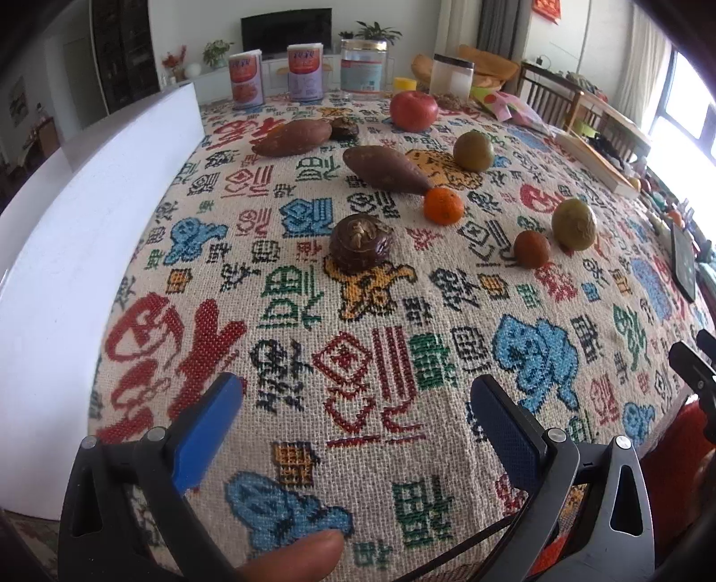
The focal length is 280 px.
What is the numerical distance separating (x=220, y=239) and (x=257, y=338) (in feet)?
0.317

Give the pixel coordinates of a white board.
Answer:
(90,215)

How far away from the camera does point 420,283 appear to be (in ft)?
0.578

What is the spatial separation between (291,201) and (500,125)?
46.8 centimetres

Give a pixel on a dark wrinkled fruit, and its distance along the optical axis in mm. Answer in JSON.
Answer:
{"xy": [361, 242], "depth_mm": 170}

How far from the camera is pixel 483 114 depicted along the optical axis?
1.448 ft

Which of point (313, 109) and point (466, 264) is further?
point (313, 109)

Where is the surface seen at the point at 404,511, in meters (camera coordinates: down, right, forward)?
(0.102, 0.023, 0.100)

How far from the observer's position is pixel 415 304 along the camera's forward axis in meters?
0.167

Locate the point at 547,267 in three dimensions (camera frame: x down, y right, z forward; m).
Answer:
(-0.025, 0.165, 0.193)

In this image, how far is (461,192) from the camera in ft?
0.811

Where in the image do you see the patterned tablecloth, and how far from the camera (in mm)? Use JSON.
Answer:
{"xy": [358, 358], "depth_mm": 147}

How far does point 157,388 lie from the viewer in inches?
5.01

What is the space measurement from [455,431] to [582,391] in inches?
4.05

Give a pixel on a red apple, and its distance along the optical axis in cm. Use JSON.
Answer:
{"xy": [413, 110], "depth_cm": 29.9}

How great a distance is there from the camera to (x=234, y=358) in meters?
0.143

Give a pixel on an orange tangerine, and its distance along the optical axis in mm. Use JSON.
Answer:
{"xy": [443, 205], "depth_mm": 198}

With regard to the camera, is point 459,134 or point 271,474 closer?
point 271,474

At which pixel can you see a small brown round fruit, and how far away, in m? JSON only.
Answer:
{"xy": [531, 250], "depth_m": 0.178}

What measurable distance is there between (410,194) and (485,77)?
7.299ft

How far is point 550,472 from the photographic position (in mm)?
47

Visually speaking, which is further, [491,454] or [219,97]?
[219,97]

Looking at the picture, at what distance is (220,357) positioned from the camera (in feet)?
0.468
